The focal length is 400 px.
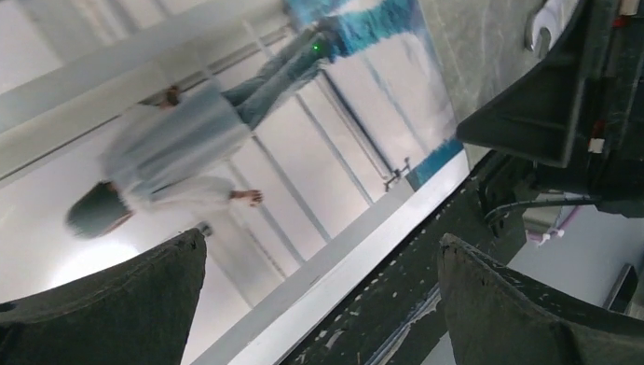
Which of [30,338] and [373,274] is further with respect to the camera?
[373,274]

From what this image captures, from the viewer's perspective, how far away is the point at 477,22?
13.55 inches

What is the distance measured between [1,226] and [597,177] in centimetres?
42.0

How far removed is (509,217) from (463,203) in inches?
2.83

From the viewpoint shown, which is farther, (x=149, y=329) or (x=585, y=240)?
(x=585, y=240)

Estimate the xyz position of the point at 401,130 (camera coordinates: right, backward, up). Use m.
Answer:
(0.061, -0.309, 0.040)

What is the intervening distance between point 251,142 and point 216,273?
0.082 m

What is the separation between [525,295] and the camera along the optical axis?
0.282ft

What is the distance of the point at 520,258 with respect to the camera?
0.445 m

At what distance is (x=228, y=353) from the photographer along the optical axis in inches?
10.23

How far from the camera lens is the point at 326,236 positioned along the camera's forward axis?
287mm

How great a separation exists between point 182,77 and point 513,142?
0.703 ft

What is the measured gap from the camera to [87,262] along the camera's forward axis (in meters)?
0.204

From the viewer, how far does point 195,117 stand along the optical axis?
0.222 m

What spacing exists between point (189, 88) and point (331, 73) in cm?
9.3

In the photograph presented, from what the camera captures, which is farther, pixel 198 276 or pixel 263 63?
pixel 263 63

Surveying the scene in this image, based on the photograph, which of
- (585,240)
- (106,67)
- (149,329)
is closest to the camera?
(149,329)

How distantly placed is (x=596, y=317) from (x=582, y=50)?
210mm

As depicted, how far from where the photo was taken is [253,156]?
24.5cm

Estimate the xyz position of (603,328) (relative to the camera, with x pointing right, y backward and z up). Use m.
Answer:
(0.046, -0.063, -0.024)

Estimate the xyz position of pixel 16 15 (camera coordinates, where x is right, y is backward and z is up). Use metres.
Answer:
(-0.128, -0.174, 0.070)

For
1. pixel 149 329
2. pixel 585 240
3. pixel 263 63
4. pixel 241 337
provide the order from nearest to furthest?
pixel 149 329 → pixel 263 63 → pixel 241 337 → pixel 585 240

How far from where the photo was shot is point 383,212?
0.314 meters
